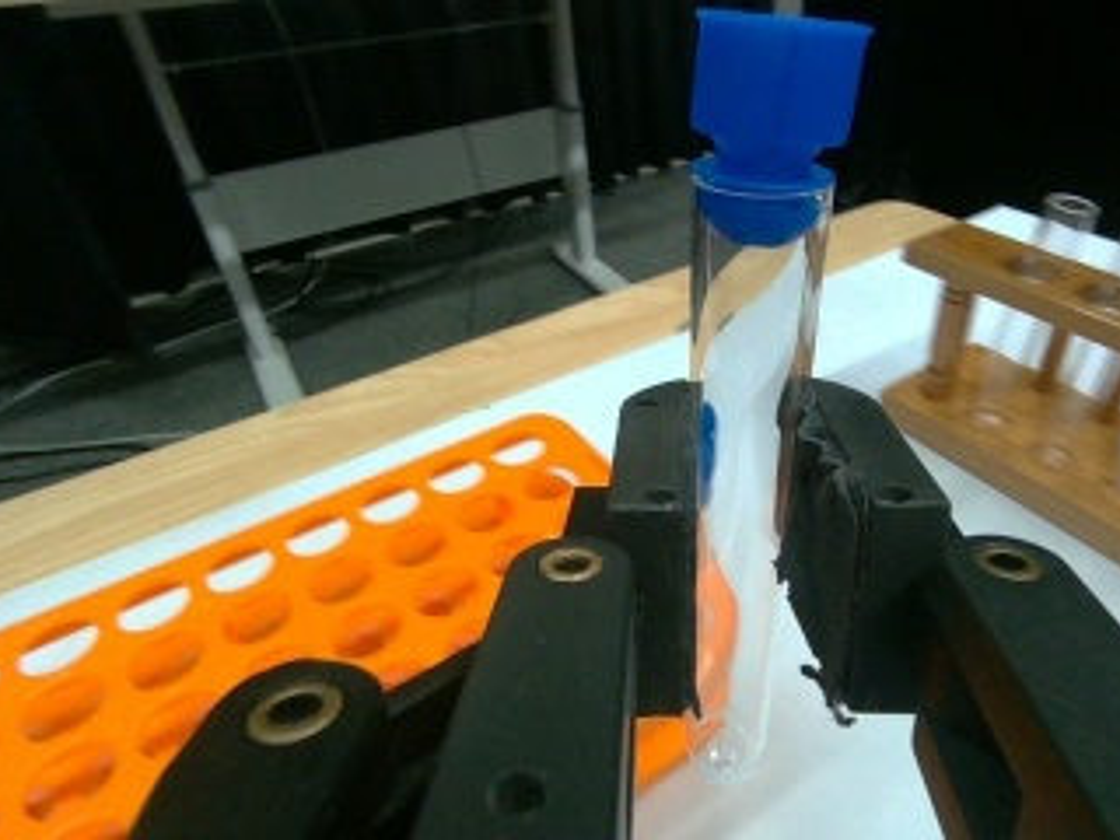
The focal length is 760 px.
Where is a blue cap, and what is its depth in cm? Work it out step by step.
Pixel: (778, 61)
Endpoints: (695, 123), (845, 136)
Size in pixels = sqrt((845 - 695)**2 + (136 - 123)**2) = 151 px
Physical size ~ 1.3 cm
Distance from the camera = focal length * physical size / size in pixels = 760 * 1.3 / 151 = 6.5 cm
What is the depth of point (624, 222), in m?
2.118
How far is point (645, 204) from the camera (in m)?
2.228
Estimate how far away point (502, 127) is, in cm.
163.1
